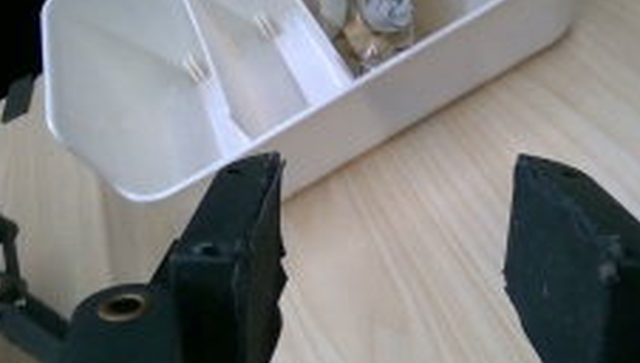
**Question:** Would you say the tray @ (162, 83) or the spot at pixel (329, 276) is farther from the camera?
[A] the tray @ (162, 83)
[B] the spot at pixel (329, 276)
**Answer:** [A]

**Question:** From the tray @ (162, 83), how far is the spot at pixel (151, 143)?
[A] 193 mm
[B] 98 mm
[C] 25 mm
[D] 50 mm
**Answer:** [D]

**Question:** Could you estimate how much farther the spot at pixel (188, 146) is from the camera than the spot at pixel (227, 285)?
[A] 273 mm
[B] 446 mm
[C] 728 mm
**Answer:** [A]

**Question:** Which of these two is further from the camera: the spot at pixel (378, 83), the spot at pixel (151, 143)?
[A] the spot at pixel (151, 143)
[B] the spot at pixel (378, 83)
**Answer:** [A]

